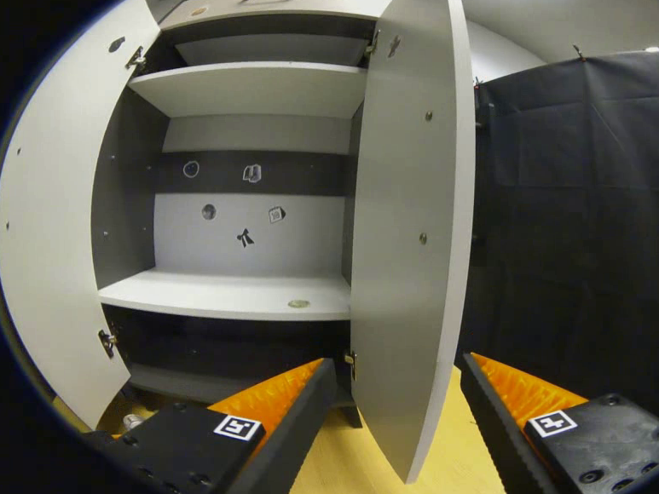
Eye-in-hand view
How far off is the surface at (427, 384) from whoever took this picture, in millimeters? 172 mm
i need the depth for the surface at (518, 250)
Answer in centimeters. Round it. 80 cm
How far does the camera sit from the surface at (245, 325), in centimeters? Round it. 67 cm
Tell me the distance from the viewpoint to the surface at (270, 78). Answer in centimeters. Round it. 40 cm
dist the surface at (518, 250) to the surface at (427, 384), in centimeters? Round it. 87 cm
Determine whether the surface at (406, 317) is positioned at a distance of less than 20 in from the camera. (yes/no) Yes
